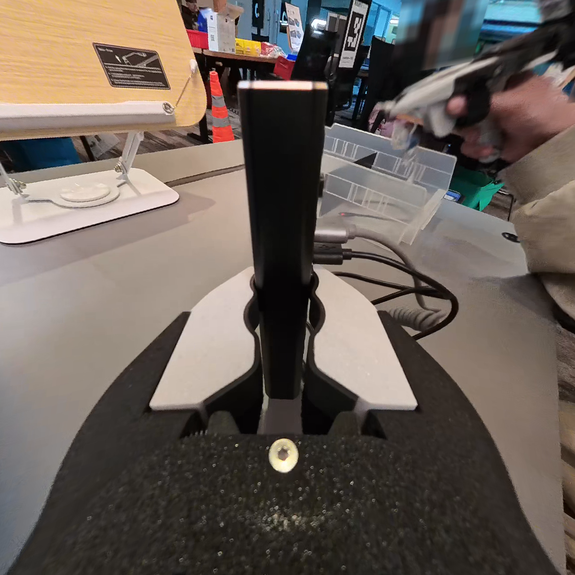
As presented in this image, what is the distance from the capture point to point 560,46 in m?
0.24

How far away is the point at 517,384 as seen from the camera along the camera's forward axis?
22.8cm

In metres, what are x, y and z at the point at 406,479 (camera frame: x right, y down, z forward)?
(0.023, 0.036, 0.046)

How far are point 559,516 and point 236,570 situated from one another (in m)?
0.25

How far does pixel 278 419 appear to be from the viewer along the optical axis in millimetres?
183

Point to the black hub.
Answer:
[283, 217]

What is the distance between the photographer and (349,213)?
0.37 m

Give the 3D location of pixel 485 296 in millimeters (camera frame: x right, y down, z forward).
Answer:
(259, 11, 317)

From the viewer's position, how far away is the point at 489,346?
25.7cm

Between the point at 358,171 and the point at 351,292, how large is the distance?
0.903 ft

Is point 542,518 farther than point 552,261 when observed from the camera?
No

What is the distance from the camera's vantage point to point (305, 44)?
2144mm

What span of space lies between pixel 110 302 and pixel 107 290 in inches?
0.77

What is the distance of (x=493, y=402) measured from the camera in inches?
8.35

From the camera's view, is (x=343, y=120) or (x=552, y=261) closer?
(x=552, y=261)

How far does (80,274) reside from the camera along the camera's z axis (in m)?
0.26

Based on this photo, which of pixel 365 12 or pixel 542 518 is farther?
pixel 365 12

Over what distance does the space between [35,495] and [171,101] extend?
402 millimetres
